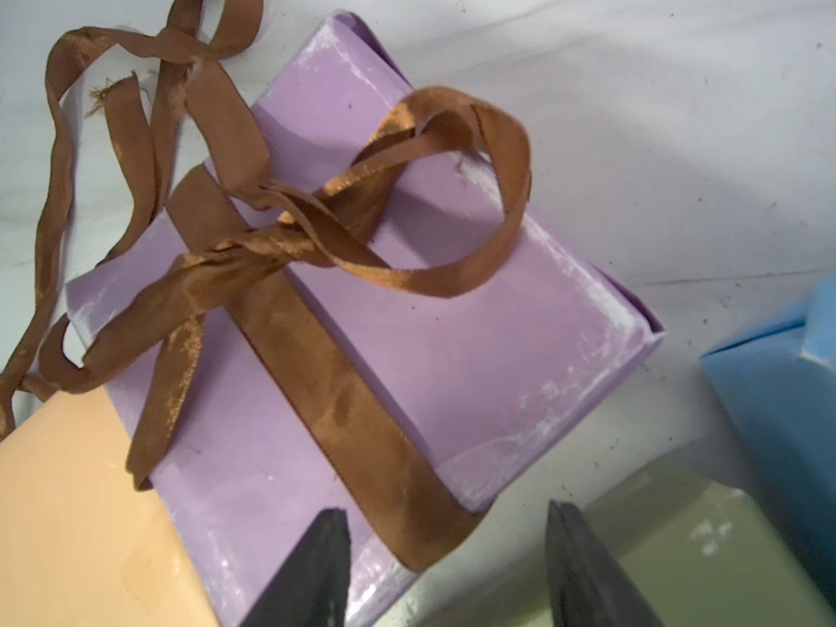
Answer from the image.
(1) Measure how far the lilac box at 467,352 is from the gripper's fingertips. Reply in plain English.
Solution: From the fingertips, the distance to the lilac box at 467,352 comes to 0.038m.
